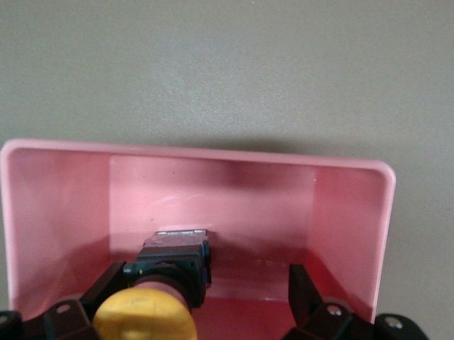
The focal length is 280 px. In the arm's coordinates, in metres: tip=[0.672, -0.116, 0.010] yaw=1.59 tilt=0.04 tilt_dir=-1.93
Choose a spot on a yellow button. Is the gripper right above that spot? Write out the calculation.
Yellow button: at (145, 318)
Spot straight below the gripper: (210, 270)
Gap right in the picture ≈ -0.017 m
Gap up in the picture ≈ 0.013 m (as if seen from straight overhead; perspective puts the point's pixel below the landing spot)
Picture right, in the arm's axes = (cos(yaw), sin(yaw)) = (cos(1.59), sin(1.59)) = (-0.019, 1.000)
Picture up, in the arm's axes = (-sin(yaw), cos(yaw)) = (-1.000, -0.019)
Move = gap right × picture right + gap up × picture up = -0.017 × (-0.019, 1.000) + 0.013 × (-1.000, -0.019) = (-0.013, -0.017) m
Target = tip + move = (0.672, -0.116) + (-0.013, -0.017) = (0.659, -0.133) m
Length of the move = √((-0.013)² + (-0.017)²) = 0.021 m
Lined up (within 0.02 m)? 0.021 ≥ 0.02, so no
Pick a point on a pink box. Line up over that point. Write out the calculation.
Pink box: at (355, 213)
Spot straight below the gripper: (210, 270)
Gap right in the picture ≈ 0.071 m
Gap up in the picture ≈ 0.043 m
Picture right, in the arm's axes = (cos(yaw), sin(yaw)) = (cos(1.59), sin(1.59)) = (-0.019, 1.000)
Picture up, in the arm's axes = (-sin(yaw), cos(yaw)) = (-1.000, -0.019)
Move = gap right × picture right + gap up × picture up = 0.071 × (-0.019, 1.000) + 0.043 × (-1.000, -0.019) = (-0.044, 0.070) m
Target = tip + move = (0.672, -0.116) + (-0.044, 0.070) = (0.628, -0.046) m
Length of the move = √((-0.044)² + 0.070²) = 0.083 m
Lined up before the move (within 0.02 m)? 0.083 ≥ 0.02, so no
